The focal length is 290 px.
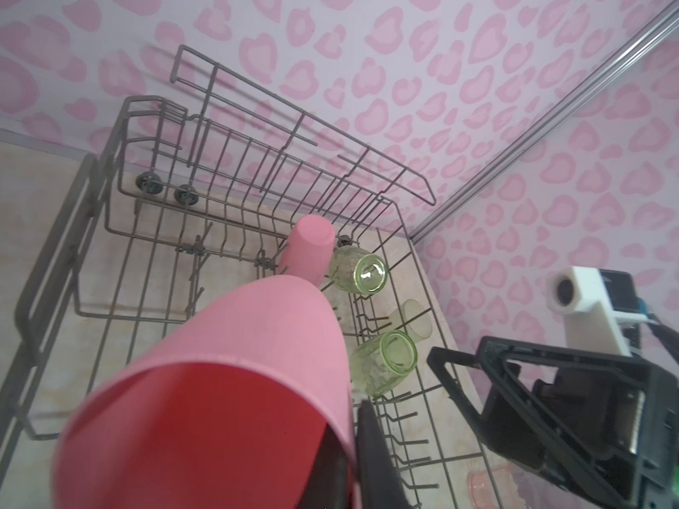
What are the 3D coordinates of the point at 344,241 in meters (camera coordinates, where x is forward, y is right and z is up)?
(0.655, 0.012, 0.028)

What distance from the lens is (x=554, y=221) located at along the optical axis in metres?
0.663

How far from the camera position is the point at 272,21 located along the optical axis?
0.400 meters

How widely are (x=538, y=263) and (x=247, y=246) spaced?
2.222 ft

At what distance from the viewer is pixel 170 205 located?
0.462 metres

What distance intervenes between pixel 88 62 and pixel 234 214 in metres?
0.261

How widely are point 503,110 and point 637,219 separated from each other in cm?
34.5

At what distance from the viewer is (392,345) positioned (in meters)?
0.431

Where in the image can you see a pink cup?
(236, 374)

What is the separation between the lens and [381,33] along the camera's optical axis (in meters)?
0.449

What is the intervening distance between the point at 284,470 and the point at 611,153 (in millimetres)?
828

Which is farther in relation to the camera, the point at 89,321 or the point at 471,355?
the point at 89,321

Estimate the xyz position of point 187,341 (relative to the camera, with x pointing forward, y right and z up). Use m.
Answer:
(0.073, -0.038, -0.020)

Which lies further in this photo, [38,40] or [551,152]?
[551,152]

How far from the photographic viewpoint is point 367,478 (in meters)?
0.062

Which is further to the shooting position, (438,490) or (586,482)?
(438,490)

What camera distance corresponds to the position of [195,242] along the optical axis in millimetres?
446

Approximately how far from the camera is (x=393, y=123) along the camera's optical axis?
23.08 inches
